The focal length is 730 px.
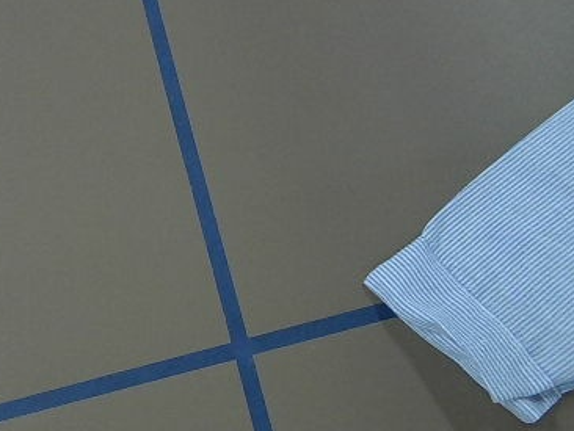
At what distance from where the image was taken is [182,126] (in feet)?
1.50

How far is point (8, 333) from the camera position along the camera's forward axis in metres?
0.42

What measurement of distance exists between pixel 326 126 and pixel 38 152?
18.3 cm

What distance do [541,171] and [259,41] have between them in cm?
19.1

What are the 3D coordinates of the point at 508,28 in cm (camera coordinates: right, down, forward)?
(13.9, -11.8, 48.2)

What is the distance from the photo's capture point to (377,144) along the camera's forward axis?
457 millimetres

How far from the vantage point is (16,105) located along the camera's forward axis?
460 millimetres

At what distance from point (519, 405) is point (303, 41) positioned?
252mm

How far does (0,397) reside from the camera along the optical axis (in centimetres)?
40.8

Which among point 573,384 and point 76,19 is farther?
point 76,19

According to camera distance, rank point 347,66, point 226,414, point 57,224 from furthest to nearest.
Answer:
point 347,66 → point 57,224 → point 226,414

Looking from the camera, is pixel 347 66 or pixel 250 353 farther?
pixel 347 66

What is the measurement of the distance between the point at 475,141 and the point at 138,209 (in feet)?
0.69

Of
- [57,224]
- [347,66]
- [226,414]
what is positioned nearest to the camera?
[226,414]

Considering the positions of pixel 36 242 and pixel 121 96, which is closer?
pixel 36 242

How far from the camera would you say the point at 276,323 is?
424mm

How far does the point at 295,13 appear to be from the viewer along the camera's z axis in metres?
0.48

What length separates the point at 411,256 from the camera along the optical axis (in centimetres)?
43.2

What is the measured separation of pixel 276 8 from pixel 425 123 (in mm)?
123

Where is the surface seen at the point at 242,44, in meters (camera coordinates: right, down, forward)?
(-0.029, -0.111, 0.475)

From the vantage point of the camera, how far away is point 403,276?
0.42 m

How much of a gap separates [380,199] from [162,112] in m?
0.15

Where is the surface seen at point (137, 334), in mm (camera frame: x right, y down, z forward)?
(-87, 70, 420)
